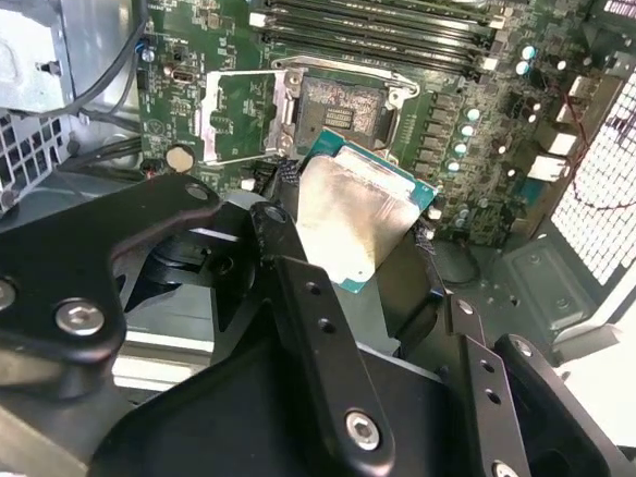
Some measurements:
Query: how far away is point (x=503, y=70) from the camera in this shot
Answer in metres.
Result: roughly 0.290 meters
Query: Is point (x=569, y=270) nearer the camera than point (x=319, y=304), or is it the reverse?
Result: point (x=319, y=304)
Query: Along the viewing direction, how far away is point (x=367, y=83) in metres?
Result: roughly 0.296 meters
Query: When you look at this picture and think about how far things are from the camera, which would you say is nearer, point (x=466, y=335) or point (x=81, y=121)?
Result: point (x=466, y=335)
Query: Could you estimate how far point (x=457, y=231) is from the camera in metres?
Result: roughly 0.365 meters
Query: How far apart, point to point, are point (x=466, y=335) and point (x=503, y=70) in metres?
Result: roughly 0.250 meters
